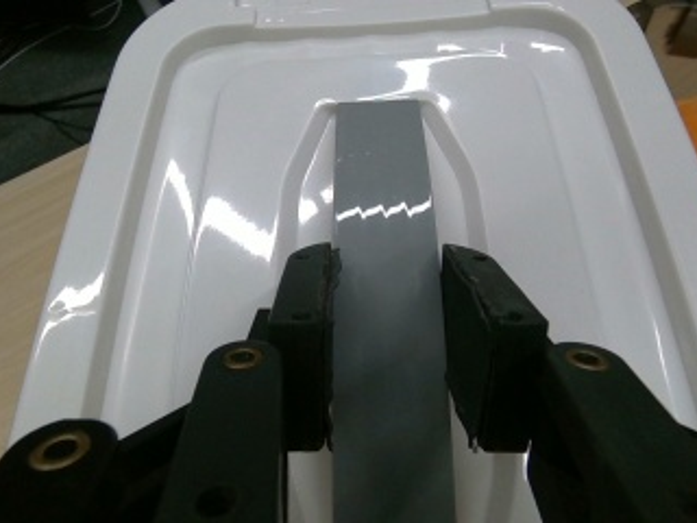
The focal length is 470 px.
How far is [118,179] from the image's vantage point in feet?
0.408

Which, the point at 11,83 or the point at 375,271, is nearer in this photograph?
the point at 375,271

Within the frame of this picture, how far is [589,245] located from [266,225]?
0.082 metres

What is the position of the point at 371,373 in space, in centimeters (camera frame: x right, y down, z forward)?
(0.5, 2.2, 9.4)

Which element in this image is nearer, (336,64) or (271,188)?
(271,188)

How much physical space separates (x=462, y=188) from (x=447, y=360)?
0.052 m

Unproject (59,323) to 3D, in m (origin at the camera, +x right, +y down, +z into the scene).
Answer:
(-0.064, 0.014, 0.104)

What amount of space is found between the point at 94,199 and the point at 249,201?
39 mm

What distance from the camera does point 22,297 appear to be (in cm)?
34.3

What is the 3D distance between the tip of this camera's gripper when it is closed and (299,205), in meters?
0.035

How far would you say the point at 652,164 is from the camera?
0.124 m

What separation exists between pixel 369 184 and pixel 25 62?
1973 millimetres

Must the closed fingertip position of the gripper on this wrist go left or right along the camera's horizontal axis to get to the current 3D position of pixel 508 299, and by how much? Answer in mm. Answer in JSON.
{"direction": "right", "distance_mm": 17}

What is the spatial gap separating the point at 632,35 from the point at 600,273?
9.0 cm

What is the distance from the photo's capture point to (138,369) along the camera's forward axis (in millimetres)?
105

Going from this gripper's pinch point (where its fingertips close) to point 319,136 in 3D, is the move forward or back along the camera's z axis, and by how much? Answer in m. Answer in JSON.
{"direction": "forward", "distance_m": 0.026}

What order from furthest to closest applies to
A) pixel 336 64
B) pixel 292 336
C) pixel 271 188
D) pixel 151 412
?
1. pixel 336 64
2. pixel 271 188
3. pixel 151 412
4. pixel 292 336

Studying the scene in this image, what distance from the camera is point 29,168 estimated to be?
132.7 centimetres

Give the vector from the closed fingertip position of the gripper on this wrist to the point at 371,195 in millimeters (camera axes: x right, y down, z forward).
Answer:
(-4, -23, -1)

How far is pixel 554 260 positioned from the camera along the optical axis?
0.114 meters

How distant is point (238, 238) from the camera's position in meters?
0.122

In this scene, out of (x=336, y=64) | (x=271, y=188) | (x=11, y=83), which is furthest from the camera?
(x=11, y=83)

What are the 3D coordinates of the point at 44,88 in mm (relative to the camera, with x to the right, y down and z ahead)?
(-984, -561, 1519)

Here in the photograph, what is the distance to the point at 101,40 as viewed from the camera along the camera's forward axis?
1636 mm

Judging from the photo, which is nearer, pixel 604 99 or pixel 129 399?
pixel 129 399

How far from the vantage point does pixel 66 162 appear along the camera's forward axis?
1.359ft

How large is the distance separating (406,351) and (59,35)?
2059 millimetres
